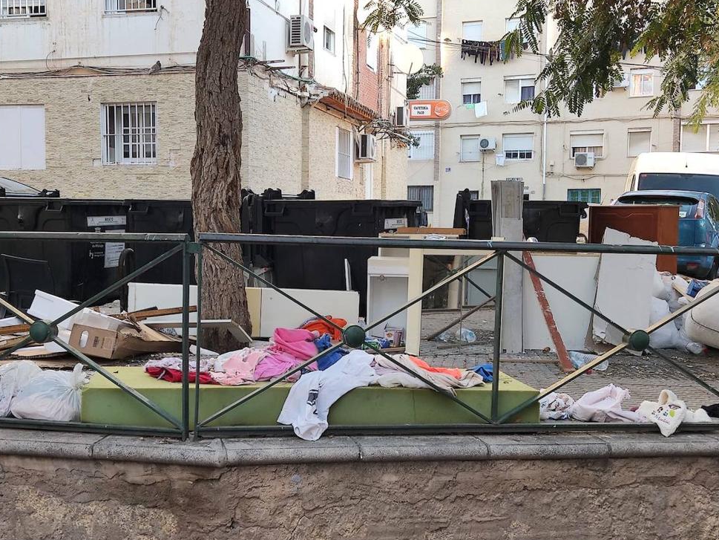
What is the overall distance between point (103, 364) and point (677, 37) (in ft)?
19.7

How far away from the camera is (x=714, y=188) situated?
18879mm

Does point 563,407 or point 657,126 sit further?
point 657,126

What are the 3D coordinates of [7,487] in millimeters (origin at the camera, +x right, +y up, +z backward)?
(-1650, -1020, -3592)

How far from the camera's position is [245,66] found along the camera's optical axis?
14992 millimetres

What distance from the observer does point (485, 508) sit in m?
3.68

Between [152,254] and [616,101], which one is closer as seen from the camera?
[152,254]

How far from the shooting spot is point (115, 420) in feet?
12.2

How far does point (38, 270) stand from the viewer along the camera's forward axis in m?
7.57

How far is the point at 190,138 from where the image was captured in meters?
15.2

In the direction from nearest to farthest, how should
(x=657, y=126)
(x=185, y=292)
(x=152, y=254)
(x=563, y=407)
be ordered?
(x=185, y=292)
(x=563, y=407)
(x=152, y=254)
(x=657, y=126)

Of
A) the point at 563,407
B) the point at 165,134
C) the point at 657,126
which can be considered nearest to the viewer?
the point at 563,407

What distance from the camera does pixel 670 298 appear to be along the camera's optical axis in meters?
7.30

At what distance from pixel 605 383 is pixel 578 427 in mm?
1784

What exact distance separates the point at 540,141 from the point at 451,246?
32.4 metres

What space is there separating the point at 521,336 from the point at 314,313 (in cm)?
316

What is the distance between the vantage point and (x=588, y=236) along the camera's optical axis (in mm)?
10652

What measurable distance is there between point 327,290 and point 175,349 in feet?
6.17

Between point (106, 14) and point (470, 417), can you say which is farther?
point (106, 14)

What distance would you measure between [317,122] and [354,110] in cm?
217

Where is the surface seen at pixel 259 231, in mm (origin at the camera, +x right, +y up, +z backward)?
(-1151, 443, -8925)

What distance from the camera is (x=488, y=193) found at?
120ft

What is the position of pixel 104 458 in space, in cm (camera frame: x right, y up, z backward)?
(-115, -85, -348)
